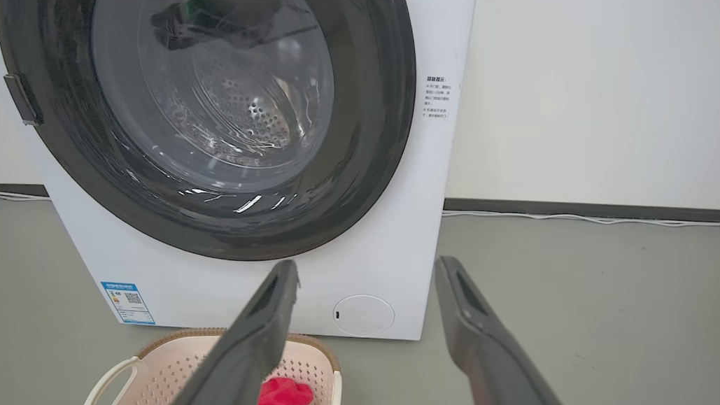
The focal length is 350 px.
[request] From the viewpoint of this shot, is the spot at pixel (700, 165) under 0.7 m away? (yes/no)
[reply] no
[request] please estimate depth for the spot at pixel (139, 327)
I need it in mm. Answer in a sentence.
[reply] The distance between the lens and the spot at pixel (139, 327) is 728 mm.
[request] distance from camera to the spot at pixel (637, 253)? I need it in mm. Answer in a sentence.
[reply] In this image, the depth of the spot at pixel (637, 253) is roughly 937 mm.
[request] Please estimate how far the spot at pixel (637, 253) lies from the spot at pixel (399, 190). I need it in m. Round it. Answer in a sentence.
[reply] Measured point to point, the spot at pixel (637, 253) and the spot at pixel (399, 190) are 0.85 m apart.
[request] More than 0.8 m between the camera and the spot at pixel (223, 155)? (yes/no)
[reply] no
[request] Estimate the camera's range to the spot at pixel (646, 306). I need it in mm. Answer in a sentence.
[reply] The distance from the camera to the spot at pixel (646, 306) is 749 mm.
